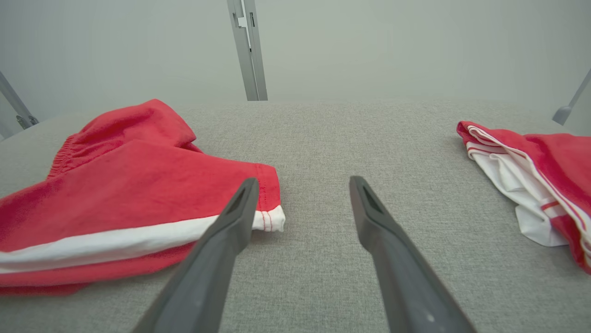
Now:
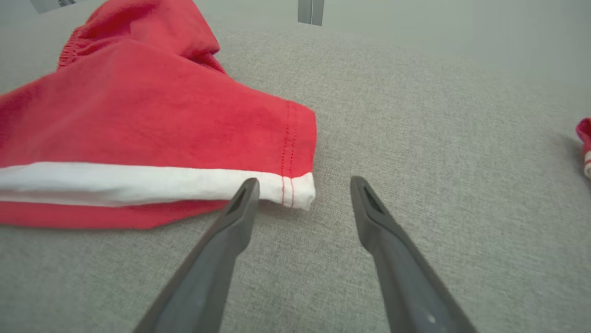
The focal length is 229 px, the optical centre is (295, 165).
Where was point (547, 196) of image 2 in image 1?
[446, 180]
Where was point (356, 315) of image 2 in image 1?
[333, 293]
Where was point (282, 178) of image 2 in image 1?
[261, 212]
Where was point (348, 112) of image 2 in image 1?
[298, 159]
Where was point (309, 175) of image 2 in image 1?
[279, 207]
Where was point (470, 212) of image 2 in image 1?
[395, 204]
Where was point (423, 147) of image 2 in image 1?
[355, 170]
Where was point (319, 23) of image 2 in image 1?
[265, 98]
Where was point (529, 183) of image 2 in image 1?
[432, 175]
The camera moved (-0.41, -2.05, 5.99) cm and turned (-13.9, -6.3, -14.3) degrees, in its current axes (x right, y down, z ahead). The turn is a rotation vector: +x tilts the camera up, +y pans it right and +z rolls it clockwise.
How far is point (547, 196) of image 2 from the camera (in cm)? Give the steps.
Same point in image 1: (446, 180)
Lens distortion: too large to triangulate
Depth ≈ 15.7 cm
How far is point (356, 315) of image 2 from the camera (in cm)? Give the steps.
Same point in image 1: (333, 293)
Lens distortion: small
With the camera's turn undone = (333, 293) rotated by (13.9, 6.3, 14.3) degrees = (330, 237)
Disparity in y = 237 - 315 = -78 px
Pixels from centre = 237 - 165 = 72 px
Depth = (focal length * move down - pixels from centre * move ahead) / disparity = (229 * (-2.05) - 72 * 5.99) / (-78) = (-469.45 - 431.28) / (-78) = -900.73 / (-78) = 11.5 cm
